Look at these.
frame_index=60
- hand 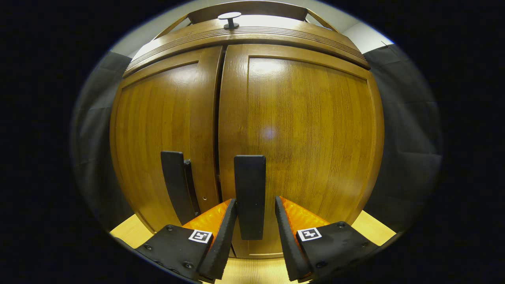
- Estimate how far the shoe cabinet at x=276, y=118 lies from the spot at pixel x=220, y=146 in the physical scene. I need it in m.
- about 0.076 m
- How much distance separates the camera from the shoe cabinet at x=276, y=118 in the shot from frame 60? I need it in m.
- about 0.145 m
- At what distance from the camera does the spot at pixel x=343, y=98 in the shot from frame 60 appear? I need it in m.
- about 0.138 m
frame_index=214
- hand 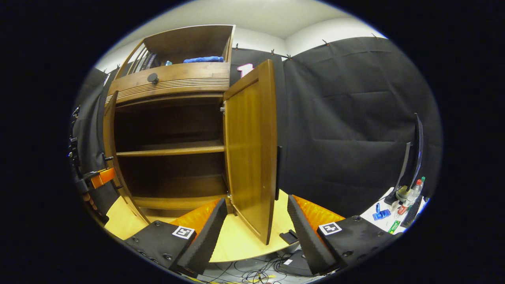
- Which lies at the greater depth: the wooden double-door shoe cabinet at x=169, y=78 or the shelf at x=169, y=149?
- the shelf
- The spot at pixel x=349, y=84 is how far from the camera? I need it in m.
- about 0.622 m
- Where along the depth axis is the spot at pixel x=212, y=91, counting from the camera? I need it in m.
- about 0.420 m
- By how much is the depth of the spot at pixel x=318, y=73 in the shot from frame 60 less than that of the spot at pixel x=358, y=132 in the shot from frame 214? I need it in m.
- 0.507 m
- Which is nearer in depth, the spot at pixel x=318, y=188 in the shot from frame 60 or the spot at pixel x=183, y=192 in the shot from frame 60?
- the spot at pixel x=183, y=192 in the shot from frame 60
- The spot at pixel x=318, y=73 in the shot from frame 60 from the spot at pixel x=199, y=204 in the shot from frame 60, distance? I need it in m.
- about 0.279 m
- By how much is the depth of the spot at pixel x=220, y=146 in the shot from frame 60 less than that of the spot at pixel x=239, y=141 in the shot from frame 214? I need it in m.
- 0.200 m
